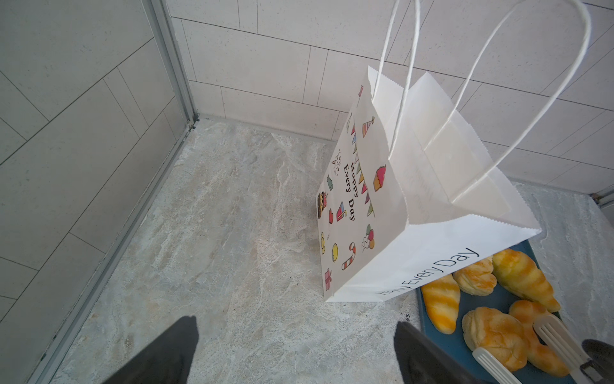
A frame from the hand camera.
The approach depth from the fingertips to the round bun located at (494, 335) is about 0.161 m.
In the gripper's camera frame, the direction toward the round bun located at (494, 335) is down.
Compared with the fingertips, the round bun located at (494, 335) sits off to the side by 0.331 m to the right.
